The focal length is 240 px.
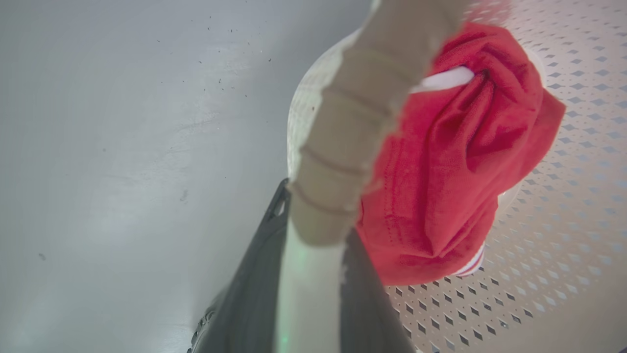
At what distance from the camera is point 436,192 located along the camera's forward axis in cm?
14.5

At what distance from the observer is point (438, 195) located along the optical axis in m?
0.14

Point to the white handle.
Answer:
(306, 299)

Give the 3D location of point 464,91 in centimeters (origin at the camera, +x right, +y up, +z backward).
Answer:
(9.0, 4.6, -14.2)

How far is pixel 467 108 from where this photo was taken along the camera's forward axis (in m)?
0.14

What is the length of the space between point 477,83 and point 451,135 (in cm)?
3.4

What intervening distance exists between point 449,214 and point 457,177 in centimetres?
2.2

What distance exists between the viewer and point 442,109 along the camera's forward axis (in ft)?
0.48

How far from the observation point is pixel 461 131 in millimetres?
140

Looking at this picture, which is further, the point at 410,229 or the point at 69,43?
the point at 69,43

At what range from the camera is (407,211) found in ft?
0.51

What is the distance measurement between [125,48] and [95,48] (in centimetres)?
3.9

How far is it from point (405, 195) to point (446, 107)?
59 millimetres

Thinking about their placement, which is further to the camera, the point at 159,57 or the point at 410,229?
the point at 159,57

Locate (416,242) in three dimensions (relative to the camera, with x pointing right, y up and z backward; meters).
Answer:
(0.067, -0.048, -0.155)

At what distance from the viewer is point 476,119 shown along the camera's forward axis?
0.457ft

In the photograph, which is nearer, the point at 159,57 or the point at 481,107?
the point at 481,107

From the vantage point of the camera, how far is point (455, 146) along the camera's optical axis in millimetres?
140
